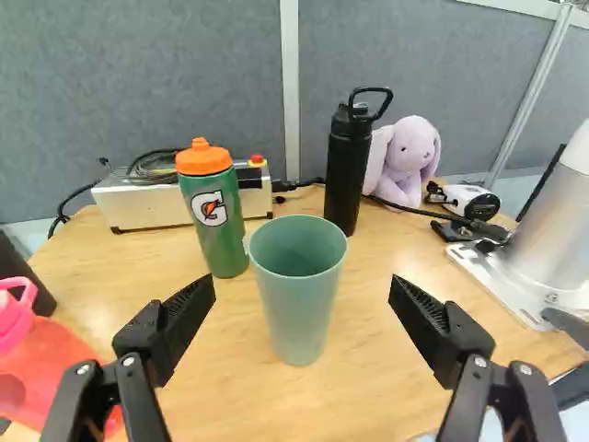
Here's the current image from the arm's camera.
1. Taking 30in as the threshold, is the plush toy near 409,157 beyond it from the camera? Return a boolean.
false
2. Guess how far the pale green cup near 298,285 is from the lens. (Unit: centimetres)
Close to 16.7cm.
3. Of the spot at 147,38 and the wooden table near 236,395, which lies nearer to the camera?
The wooden table near 236,395.
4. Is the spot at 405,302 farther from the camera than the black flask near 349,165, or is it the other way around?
The black flask near 349,165 is more distant.
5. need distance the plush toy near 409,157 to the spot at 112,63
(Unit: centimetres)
My estimate is 67.9cm.
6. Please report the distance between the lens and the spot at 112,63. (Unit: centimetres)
I'd say 46.0cm.
